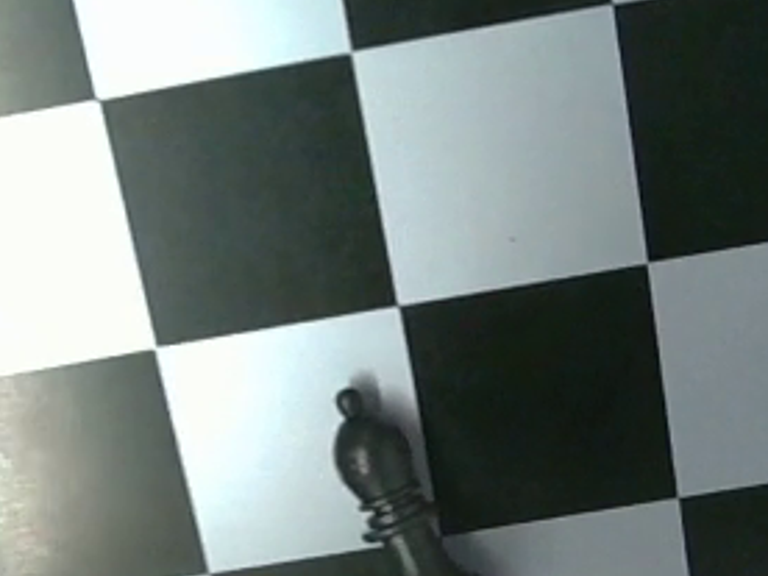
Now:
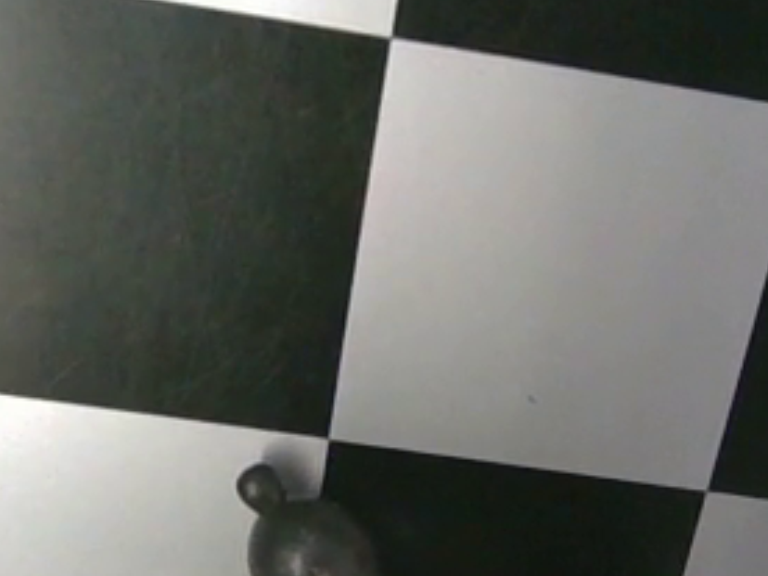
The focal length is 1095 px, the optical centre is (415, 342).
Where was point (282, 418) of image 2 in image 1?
[366, 300]
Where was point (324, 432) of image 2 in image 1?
[394, 302]
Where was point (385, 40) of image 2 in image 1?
[348, 54]
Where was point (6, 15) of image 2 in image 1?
[139, 117]
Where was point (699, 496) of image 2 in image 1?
[643, 268]
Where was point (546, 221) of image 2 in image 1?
[480, 126]
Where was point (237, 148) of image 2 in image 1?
[287, 146]
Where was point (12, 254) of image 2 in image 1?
[180, 253]
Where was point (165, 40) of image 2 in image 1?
[227, 99]
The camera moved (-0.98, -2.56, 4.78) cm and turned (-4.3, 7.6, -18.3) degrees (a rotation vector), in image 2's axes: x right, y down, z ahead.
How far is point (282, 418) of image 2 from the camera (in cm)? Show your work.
Same point in image 1: (366, 300)
Lens distortion: small
Corrected for the turn = (366, 300) rotated by (4.3, -7.6, 18.3) degrees = (250, 181)
Shift in y = 181 − 418 = -237 px
Pixels from centre = 181 − 342 = -161 px
Depth = (focal length × move down − pixels from centre × move ahead) ÷ shift = (1095 × (-2.56) − (-161) × 4.78) ÷ (-237) = (-2803.2 − (-769.58)) ÷ (-237) = -2033.62 ÷ (-237) = 8.6 cm
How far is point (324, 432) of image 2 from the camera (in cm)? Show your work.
Same point in image 1: (394, 302)
Lens distortion: small
Corrected for the turn = (394, 302) rotated by (4.3, -7.6, 18.3) degrees = (276, 192)
Shift in y = 192 − 432 = -240 px
Pixels from centre = 192 − 342 = -150 px
Depth = (focal length × move down − pixels from centre × move ahead) ÷ shift = (1095 × (-2.56) − (-150) × 4.78) ÷ (-240) = (-2803.2 − (-717)) ÷ (-240) = -2086.2 ÷ (-240) = 8.7 cm
